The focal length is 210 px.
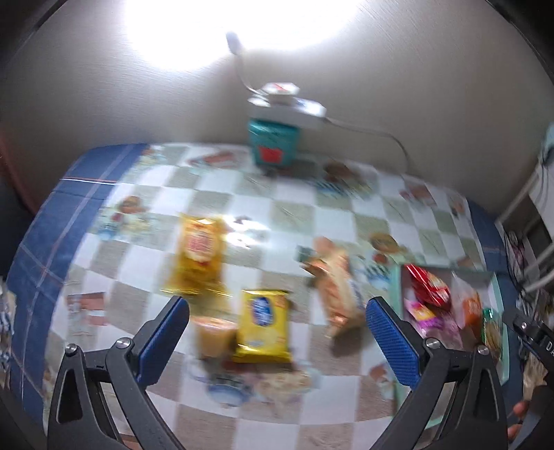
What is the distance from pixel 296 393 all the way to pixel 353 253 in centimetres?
20.3

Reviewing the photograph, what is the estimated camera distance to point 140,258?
0.258 metres

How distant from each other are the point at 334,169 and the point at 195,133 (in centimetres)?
30.7

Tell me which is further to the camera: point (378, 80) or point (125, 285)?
point (378, 80)

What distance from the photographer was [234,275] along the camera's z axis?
261 mm

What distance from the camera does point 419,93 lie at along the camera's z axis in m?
0.261

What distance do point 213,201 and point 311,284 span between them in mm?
198

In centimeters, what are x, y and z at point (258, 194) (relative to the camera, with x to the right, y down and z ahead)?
(-2.9, -7.1, 34.2)

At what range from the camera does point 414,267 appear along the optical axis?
23.6 centimetres

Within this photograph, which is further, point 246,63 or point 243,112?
point 243,112

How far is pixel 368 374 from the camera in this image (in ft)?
0.651

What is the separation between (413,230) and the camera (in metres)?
0.329

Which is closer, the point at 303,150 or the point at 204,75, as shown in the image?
the point at 204,75

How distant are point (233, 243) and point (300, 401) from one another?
0.218 metres

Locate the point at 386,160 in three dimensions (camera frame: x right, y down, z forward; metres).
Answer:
(0.246, -0.172, 0.401)

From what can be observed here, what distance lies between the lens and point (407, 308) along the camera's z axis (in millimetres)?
225

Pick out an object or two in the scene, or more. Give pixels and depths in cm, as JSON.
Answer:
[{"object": "pale jelly cup", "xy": [213, 335], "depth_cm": 18.7}, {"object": "teal box", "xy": [273, 145], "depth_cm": 33.7}, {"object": "orange-brown wrapped snack", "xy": [337, 294], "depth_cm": 21.9}, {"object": "larger yellow chip bag", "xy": [199, 256], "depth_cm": 22.8}, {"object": "checked tablecloth", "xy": [312, 214], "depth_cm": 32.7}, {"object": "small yellow packet", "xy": [264, 323], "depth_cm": 21.4}]

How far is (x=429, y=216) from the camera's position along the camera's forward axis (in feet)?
1.160
